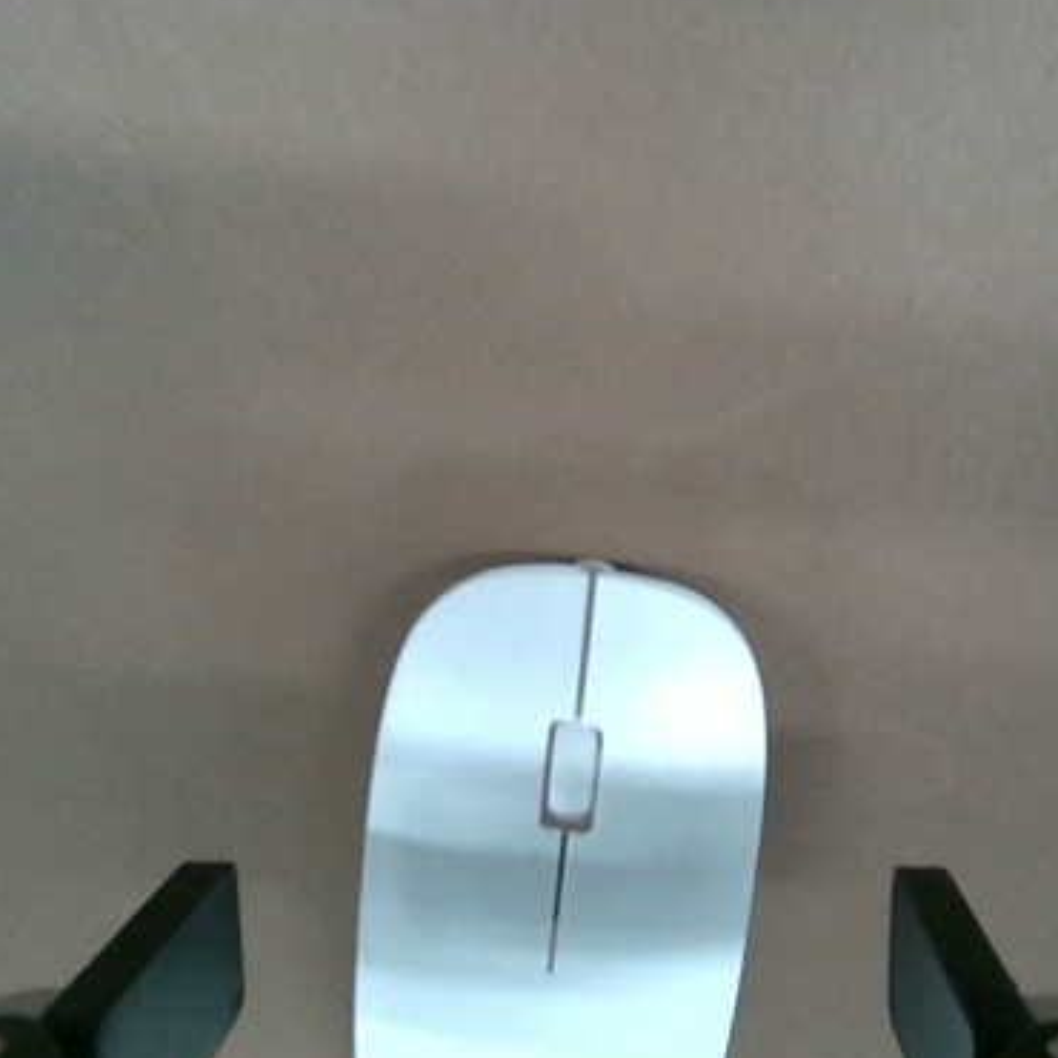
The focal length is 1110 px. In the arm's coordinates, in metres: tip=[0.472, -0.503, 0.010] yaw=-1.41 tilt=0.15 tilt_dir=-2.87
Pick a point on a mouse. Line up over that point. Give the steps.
Mouse: pixel (564, 802)
Where the gripper would land: (565, 934)
Error right in the picture ≈ 0.001 m
Error up in the picture ≈ 0.026 m
Picture right, in the arm's axes = (cos(yaw), sin(yaw)) = (cos(-1.41), sin(-1.41)) = (0.160, -0.987)
Picture up, in the arm's axes = (-sin(yaw), cos(yaw)) = (0.987, 0.160)
Move = error right · picture right + error up · picture up = 0.001 · (0.160, -0.987) + 0.026 · (0.987, 0.160) = (0.026, 0.003) m
Target = tip + move = (0.472, -0.503) + (0.026, 0.003) = (0.498, -0.500) m
Distance to move = √(0.026² + 0.003²) = 0.026 m
Already lined up (within 0.02 m)? 0.026 ≥ 0.02, so no
